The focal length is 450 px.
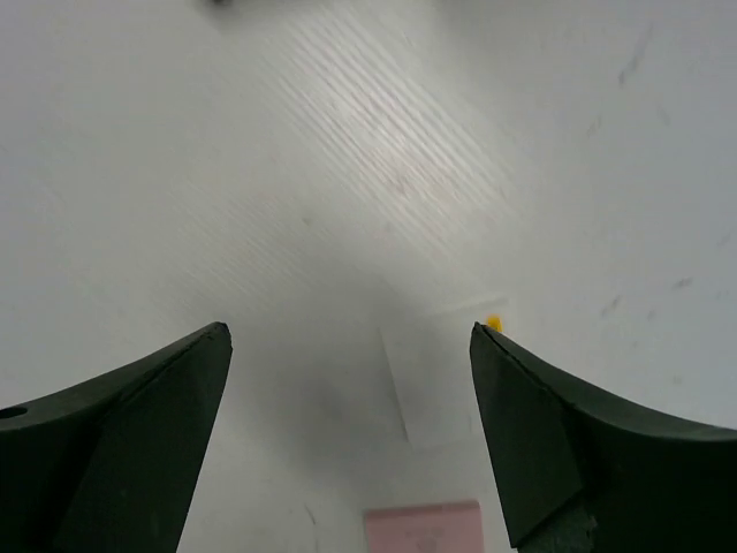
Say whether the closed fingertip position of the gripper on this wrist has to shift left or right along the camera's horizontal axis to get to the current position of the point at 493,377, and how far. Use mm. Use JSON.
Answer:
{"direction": "right", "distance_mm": 41}

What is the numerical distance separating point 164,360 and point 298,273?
0.163 m

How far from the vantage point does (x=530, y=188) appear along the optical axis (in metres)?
0.258

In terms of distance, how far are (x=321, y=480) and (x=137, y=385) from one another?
0.225 meters

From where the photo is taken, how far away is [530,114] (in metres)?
0.252

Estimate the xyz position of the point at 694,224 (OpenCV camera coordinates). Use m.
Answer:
(0.189, -0.034, 0.258)

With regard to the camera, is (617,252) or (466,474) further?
(466,474)

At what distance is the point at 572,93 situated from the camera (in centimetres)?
24.9

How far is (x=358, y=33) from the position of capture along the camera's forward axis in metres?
0.248

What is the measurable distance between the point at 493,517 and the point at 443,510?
0.112ft

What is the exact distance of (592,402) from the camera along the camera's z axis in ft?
0.273

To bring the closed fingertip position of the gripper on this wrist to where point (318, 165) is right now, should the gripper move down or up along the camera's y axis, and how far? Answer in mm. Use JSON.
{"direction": "up", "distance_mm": 84}

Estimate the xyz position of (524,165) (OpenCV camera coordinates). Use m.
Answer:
(0.089, -0.067, 0.256)

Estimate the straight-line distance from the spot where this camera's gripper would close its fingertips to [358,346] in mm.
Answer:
127

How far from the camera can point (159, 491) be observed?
0.100 metres

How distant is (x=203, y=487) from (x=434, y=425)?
156mm

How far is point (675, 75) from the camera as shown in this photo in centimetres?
24.6

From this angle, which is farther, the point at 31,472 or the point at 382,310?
the point at 382,310

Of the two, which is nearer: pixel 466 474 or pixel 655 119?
pixel 655 119

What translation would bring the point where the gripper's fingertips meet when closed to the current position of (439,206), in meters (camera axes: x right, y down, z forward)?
(0.047, -0.061, 0.111)

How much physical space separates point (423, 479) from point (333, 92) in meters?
0.241

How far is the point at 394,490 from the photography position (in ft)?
0.945

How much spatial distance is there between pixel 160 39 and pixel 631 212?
0.285m

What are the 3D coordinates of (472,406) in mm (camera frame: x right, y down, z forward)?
(64, 76, 278)

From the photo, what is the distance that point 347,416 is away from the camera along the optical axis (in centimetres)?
28.2
